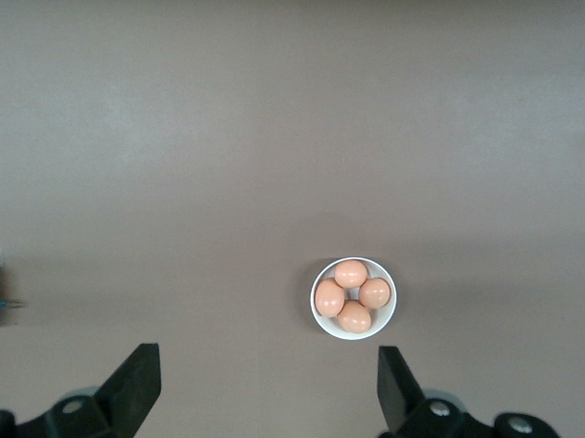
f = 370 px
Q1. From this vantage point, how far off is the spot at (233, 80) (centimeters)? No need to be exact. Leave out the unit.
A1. 52

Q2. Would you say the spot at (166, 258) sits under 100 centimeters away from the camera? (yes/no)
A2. Yes.

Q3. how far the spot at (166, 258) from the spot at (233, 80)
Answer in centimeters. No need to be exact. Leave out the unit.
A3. 27

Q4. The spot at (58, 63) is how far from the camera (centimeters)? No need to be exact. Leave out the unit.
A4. 51

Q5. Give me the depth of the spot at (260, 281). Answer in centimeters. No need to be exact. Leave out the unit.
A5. 56

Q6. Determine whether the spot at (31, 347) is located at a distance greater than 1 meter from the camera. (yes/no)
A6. No.

